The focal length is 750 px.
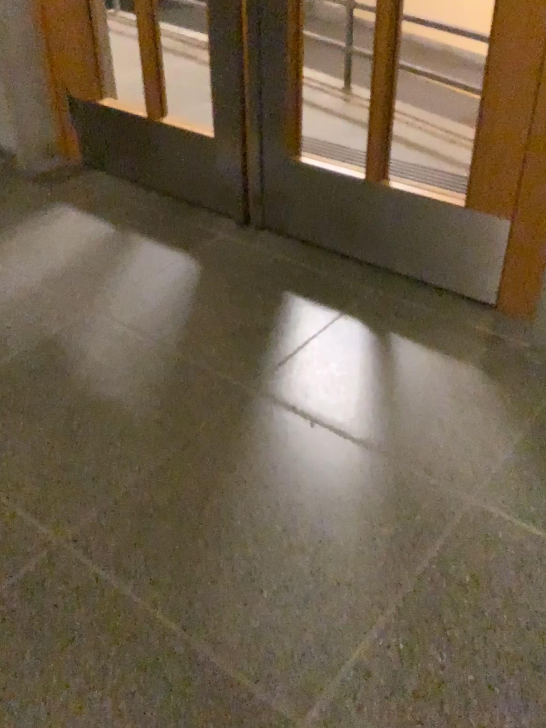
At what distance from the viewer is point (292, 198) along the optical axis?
2.79 m

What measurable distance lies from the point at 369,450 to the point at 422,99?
244 cm

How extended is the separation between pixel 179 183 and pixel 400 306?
1169 millimetres

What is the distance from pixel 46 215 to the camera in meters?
3.08

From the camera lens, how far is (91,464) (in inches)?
76.2

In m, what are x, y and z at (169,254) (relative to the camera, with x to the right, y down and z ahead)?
(-0.39, -0.41, 2.80)

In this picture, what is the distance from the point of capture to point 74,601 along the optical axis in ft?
5.28

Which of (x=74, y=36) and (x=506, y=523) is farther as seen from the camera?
(x=74, y=36)

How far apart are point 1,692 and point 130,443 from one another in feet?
2.25

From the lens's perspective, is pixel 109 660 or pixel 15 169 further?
pixel 15 169

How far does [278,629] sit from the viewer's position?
1.55 metres

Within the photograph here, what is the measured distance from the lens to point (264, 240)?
113 inches

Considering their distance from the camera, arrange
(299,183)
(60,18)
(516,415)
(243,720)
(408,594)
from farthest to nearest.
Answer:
(60,18), (299,183), (516,415), (408,594), (243,720)

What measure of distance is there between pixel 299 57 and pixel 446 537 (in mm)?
1670

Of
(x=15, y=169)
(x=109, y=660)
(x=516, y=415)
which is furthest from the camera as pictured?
(x=15, y=169)

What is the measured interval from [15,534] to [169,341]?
2.64 ft

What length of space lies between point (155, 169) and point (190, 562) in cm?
197

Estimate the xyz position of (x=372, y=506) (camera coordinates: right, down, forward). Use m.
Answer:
(0.24, 0.34, 1.80)

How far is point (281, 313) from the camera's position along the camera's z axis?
2.46 metres

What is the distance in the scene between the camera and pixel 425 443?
1.97 metres

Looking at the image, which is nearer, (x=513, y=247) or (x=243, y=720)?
(x=243, y=720)

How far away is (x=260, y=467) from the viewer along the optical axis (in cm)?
191

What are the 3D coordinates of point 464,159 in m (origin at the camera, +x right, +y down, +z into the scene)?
(0.92, -0.98, 3.57)
